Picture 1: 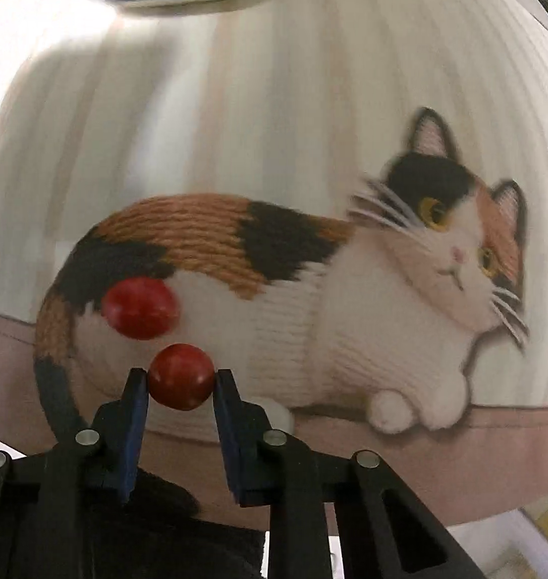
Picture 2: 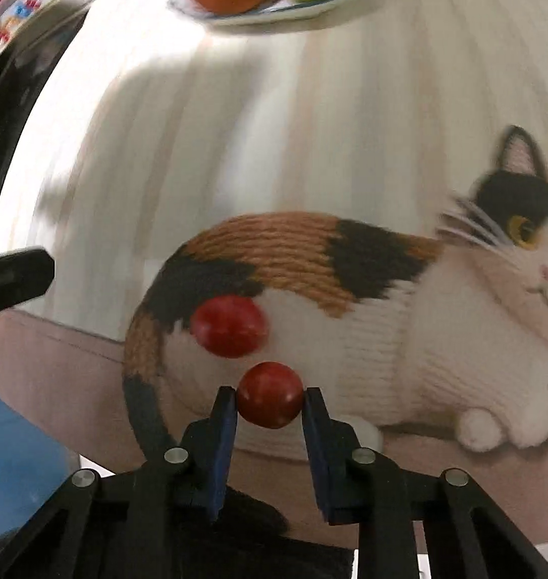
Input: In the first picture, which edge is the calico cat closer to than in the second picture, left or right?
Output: Left.
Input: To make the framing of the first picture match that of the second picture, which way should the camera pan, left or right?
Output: Left.
